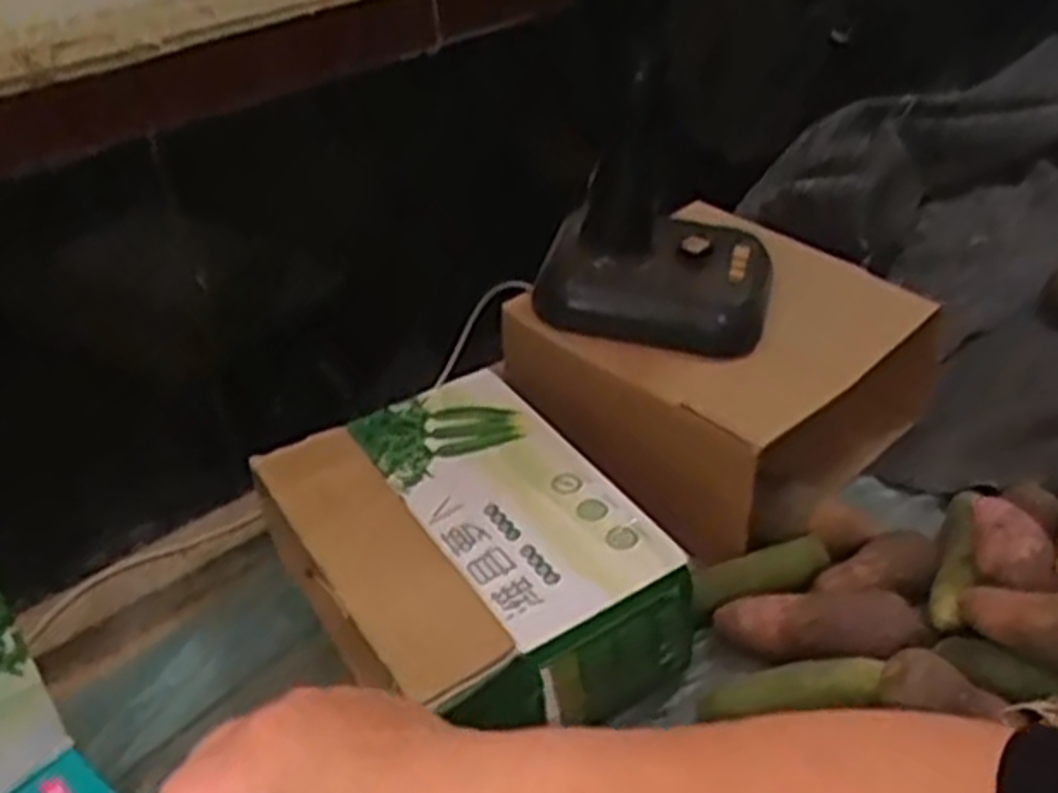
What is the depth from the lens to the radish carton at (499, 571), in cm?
100.1
